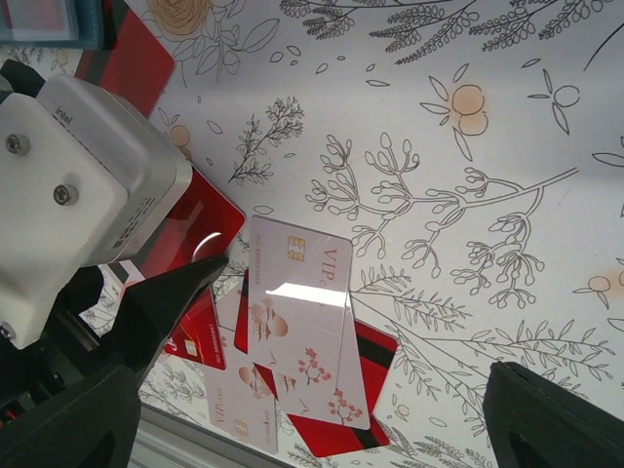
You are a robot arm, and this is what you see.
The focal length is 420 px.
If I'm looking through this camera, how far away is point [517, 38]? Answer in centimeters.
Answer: 13.1cm
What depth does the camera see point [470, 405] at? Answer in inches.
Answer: 7.2in
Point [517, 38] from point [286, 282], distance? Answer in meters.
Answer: 0.138m
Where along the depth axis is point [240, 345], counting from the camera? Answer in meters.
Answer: 0.238m
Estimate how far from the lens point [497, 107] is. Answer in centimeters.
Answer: 14.0cm
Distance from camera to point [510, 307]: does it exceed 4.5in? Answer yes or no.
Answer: Yes
